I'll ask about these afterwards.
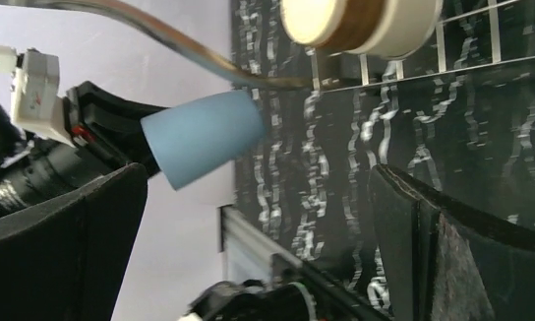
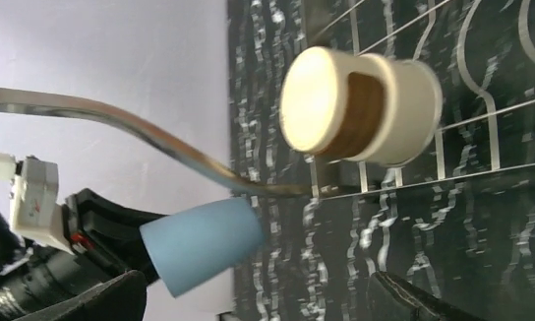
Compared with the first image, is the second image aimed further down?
No.

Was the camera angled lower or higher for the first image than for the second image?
Lower.

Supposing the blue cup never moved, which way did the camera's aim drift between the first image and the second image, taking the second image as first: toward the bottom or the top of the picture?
The bottom.

